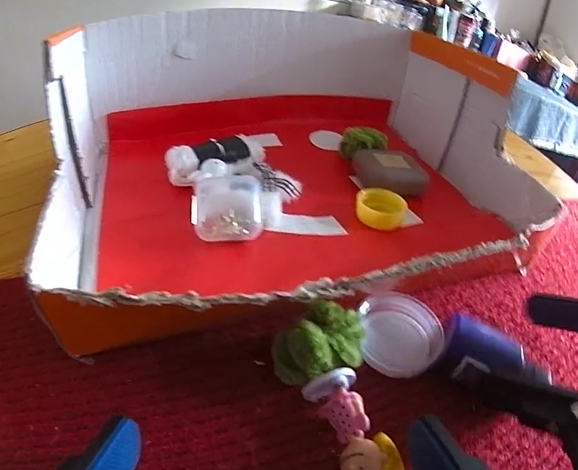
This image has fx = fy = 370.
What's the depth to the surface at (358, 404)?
11.5 centimeters.
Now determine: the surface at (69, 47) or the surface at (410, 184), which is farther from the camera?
The surface at (410, 184).
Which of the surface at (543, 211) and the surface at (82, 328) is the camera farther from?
The surface at (543, 211).
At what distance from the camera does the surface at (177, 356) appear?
13.9 centimeters.
